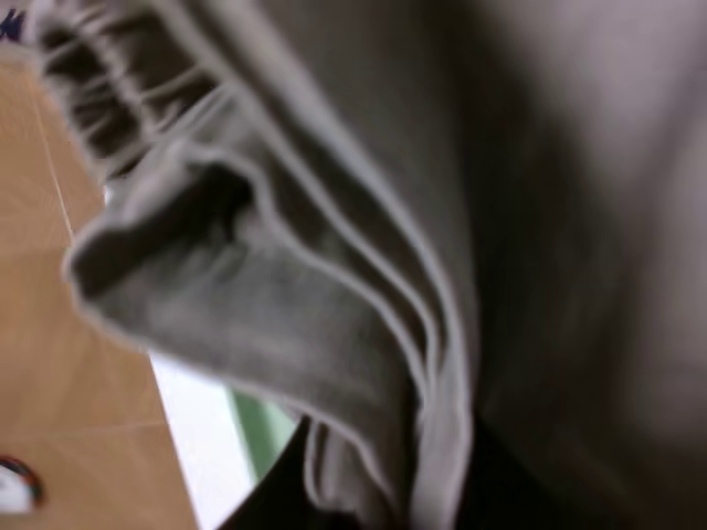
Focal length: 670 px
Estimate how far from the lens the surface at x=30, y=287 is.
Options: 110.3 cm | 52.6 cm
110.3 cm
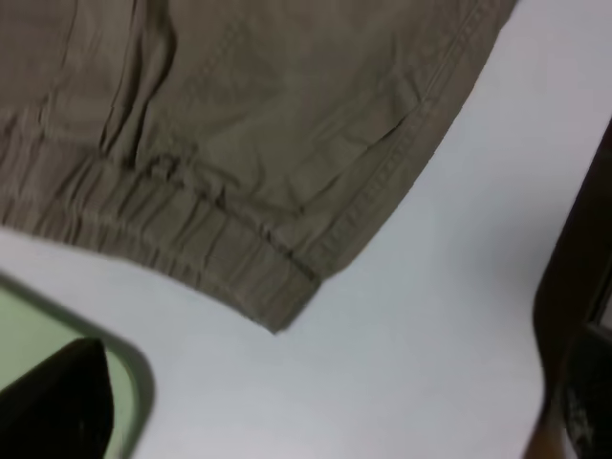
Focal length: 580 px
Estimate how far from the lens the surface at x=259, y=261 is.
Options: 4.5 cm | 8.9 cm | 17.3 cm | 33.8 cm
33.8 cm
